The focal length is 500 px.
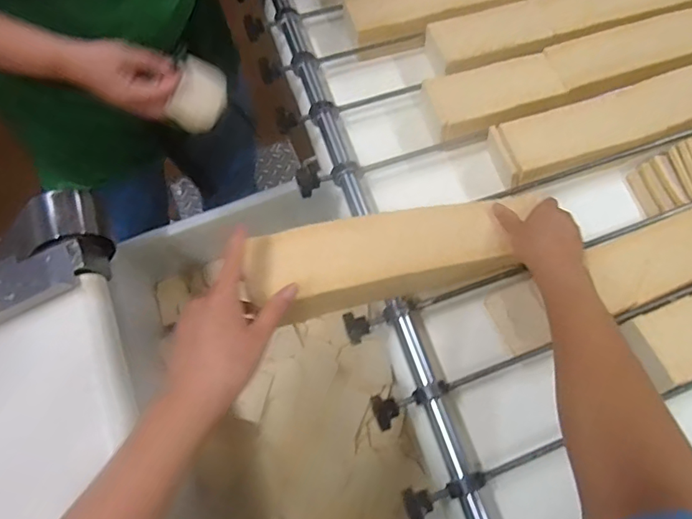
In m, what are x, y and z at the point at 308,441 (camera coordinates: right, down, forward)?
(-0.057, 0.294, 0.818)

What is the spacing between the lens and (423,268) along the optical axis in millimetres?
498

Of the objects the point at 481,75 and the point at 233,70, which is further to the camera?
the point at 233,70

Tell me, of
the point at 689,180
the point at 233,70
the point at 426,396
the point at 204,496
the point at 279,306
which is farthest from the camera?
the point at 233,70

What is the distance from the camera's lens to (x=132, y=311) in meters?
0.811

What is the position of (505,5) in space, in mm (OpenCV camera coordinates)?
(232, -367, 695)

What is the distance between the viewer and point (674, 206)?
0.570 metres

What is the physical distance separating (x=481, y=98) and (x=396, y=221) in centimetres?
23.9

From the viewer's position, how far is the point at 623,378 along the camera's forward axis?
0.354m

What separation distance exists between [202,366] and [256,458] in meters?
0.498

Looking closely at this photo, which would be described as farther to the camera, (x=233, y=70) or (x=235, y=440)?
(x=233, y=70)

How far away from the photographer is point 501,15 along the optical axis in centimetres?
68.3

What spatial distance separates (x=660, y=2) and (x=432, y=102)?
37.5 centimetres

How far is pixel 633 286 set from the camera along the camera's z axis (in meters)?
0.510

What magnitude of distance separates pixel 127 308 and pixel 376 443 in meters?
0.445

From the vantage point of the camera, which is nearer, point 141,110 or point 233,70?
point 141,110

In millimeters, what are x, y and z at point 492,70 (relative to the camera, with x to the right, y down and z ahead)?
(200, -255, 653)

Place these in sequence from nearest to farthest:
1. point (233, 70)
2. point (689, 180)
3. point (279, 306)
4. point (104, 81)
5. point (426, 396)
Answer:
point (279, 306) < point (426, 396) < point (689, 180) < point (104, 81) < point (233, 70)

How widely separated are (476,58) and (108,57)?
466 mm

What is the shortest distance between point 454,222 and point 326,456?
1.561 ft

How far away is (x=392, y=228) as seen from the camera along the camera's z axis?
0.514 m

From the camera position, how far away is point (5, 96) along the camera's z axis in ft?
2.577

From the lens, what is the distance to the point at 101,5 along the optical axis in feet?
2.163
